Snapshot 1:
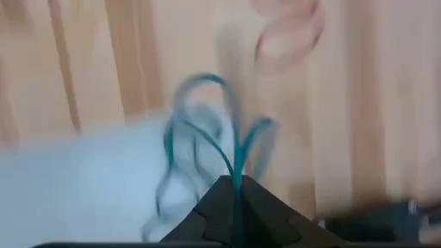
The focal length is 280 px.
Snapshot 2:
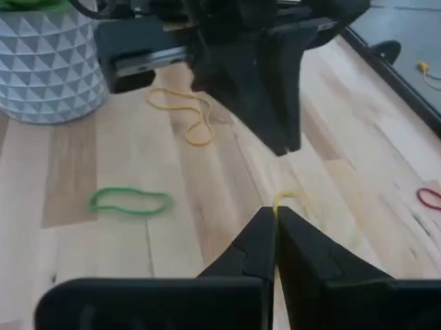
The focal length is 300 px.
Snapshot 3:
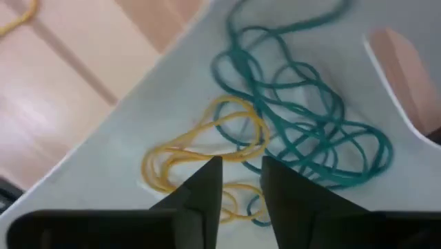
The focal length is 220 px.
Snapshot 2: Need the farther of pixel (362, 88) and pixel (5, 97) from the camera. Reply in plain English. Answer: Looks like pixel (362, 88).
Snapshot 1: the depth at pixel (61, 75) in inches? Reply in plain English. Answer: 9.1 in.
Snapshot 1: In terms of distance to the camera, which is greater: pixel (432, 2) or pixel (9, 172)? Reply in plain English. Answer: I think pixel (432, 2).
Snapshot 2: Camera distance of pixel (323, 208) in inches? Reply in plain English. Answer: It's roughly 12.9 in from the lens.
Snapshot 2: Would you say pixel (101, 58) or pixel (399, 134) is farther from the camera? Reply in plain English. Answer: Pixel (399, 134) is further.
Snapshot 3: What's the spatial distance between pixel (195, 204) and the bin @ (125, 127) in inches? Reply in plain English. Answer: roughly 3.9 in
